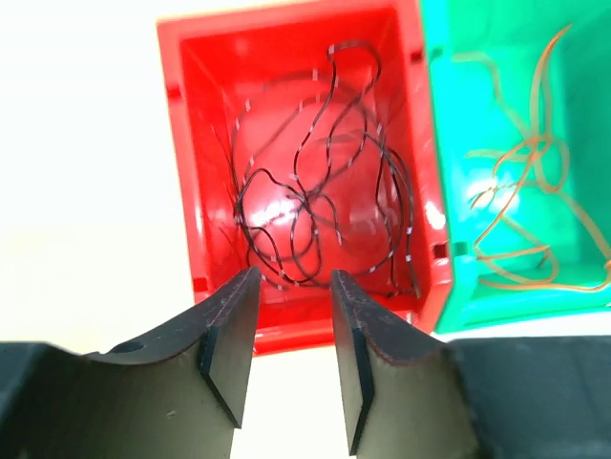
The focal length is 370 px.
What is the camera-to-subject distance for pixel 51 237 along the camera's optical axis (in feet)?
0.84

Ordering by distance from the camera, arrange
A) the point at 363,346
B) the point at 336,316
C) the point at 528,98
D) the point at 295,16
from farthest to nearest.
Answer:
1. the point at 528,98
2. the point at 295,16
3. the point at 336,316
4. the point at 363,346

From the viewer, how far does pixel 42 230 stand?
10.14 inches

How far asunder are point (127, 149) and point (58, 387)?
248 mm

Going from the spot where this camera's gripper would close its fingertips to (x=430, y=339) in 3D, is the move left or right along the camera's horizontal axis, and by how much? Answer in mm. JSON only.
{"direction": "right", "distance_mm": 32}

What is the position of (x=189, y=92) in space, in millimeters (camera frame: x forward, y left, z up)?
(177, 56, 68)

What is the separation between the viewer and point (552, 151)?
0.783 ft

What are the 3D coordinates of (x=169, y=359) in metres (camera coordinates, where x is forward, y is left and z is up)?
(0.061, 0.023, -0.020)

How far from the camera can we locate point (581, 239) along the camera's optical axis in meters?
0.24

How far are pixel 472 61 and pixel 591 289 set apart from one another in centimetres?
15.2

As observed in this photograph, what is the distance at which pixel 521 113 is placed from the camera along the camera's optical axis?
0.24 metres

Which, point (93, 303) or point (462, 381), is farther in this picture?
point (93, 303)

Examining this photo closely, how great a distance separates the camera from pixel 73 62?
251mm

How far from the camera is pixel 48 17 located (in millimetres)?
250

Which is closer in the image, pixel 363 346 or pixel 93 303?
pixel 363 346

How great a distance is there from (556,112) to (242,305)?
239mm

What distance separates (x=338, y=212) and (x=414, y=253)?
2.77 inches

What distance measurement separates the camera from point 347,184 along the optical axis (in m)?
0.24

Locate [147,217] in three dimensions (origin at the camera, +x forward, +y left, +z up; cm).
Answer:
(25.4, 11.0, 1.2)

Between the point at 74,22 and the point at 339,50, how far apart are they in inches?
7.34

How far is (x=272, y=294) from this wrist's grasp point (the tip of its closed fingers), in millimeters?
106

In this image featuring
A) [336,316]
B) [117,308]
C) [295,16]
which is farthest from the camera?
[117,308]

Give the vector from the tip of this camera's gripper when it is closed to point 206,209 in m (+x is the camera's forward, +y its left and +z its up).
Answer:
(0.032, 0.043, 0.028)

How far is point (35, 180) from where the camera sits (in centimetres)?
25.6

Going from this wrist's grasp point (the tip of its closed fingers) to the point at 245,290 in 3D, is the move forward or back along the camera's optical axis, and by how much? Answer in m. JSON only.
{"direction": "back", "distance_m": 0.031}

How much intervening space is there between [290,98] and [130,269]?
0.521 feet
